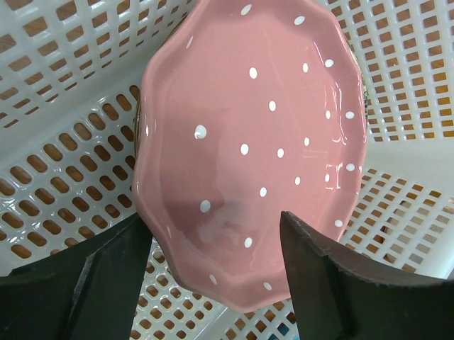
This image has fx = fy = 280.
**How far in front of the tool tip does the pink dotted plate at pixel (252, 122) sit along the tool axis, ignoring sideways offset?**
56 mm

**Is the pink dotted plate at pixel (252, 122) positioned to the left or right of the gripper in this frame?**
Right

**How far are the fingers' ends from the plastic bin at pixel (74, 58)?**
97 mm

